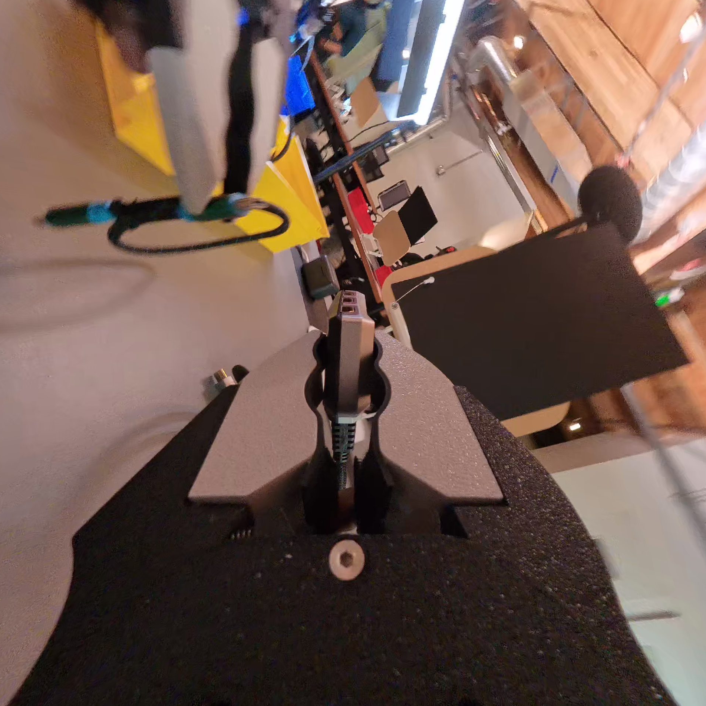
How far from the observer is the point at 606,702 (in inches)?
1.45

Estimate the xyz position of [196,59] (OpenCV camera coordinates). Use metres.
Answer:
(-0.058, -0.108, 0.111)

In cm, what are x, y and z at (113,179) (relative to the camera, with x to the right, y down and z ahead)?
(-20.5, -14.7, 25.6)

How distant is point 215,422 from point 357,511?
0.059 metres

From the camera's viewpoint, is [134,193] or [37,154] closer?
[37,154]

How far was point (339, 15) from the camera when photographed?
318.2 cm

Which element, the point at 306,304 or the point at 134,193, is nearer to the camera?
the point at 134,193

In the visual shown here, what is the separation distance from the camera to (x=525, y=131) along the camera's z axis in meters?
3.289

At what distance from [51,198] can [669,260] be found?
2.871 metres

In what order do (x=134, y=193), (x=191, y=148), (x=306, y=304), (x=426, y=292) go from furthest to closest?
(x=306, y=304), (x=426, y=292), (x=134, y=193), (x=191, y=148)

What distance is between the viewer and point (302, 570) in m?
0.048

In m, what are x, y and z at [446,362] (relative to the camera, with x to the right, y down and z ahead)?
(0.161, 0.018, 0.511)

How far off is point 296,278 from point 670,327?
67.0 cm

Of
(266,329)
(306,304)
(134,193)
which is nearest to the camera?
(134,193)

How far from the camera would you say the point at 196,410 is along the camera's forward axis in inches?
9.89

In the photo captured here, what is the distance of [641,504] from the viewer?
3575 millimetres

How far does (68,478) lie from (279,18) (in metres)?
0.261

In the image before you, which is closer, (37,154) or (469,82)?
(37,154)

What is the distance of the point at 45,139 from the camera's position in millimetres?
212

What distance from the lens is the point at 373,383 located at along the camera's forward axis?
10.6 centimetres

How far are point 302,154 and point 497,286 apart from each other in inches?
16.68

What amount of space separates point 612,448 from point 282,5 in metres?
5.709

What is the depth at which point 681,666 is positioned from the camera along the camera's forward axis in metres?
3.244
